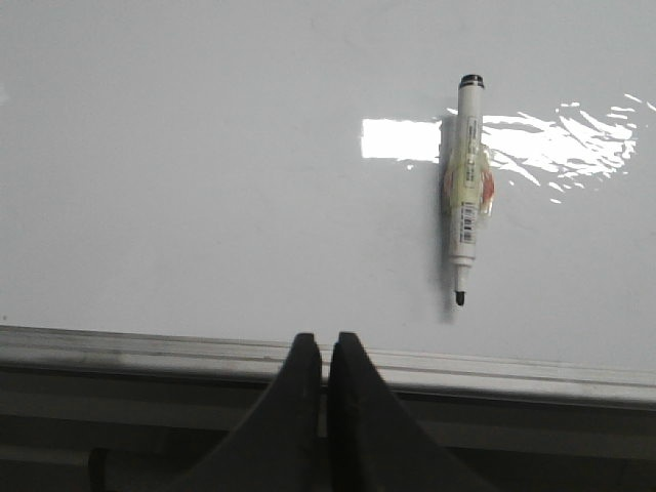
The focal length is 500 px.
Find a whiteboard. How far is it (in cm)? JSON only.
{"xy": [219, 166], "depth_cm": 31.6}
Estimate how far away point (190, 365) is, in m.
0.277
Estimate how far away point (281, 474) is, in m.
0.064
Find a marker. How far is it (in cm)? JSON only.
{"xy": [467, 178], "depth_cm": 29.4}
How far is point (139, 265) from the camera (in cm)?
29.7
